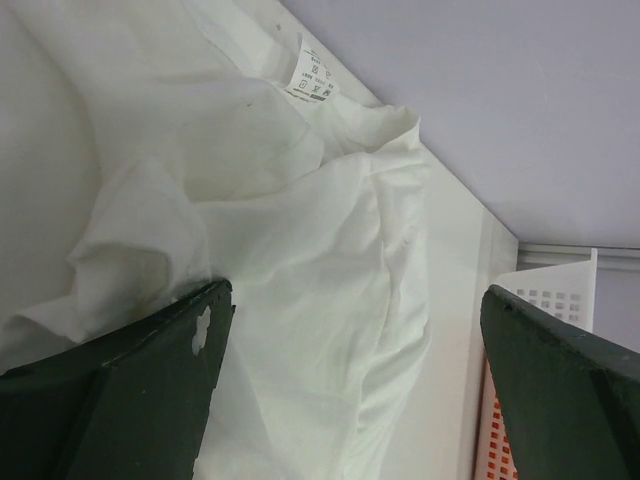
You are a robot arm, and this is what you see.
Going 46 millimetres along the direction the fingers point: short of the neck label at (311, 77) still?
Answer:
Yes
Which way, and how far, should the hand shift sideways to be centered on the neck label at (311, 77)? A rough figure will do.
Answer:
17 millimetres to the left
